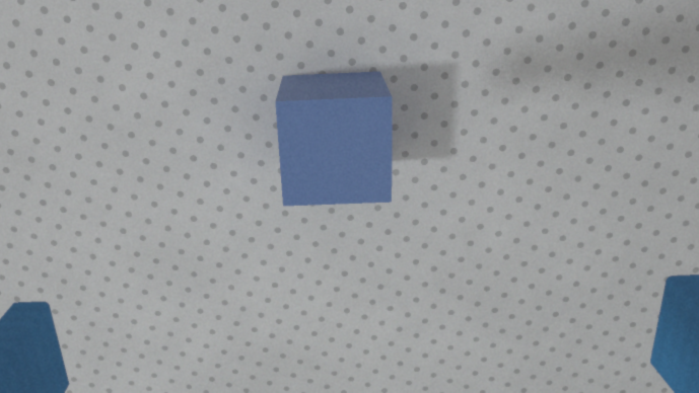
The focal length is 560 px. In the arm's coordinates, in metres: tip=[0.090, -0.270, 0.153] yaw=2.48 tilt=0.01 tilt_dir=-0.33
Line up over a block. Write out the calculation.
Block: pixel (335, 139)
Spot straight below the gripper: (337, 125)
Error right in the image ≈ -0.001 m
Error up in the image ≈ -0.006 m
Image right, in the arm's axes = (cos(yaw), sin(yaw)) = (cos(2.48), sin(2.48)) = (-0.789, 0.614)
Image up, in the arm's axes = (-sin(yaw), cos(yaw)) = (-0.614, -0.789)
Move = error right × image right + error up × image up = -0.001 × (-0.789, 0.614) + (-0.006) × (-0.614, -0.789) = (0.004, 0.004) m
Target = tip + move = (0.090, -0.270) + (0.004, 0.004) = (0.094, -0.266) m
Length of the move = √(0.004² + 0.004²) = 0.006 m
Already lined up (within 0.02 m)? 0.006 < 0.02, so yes
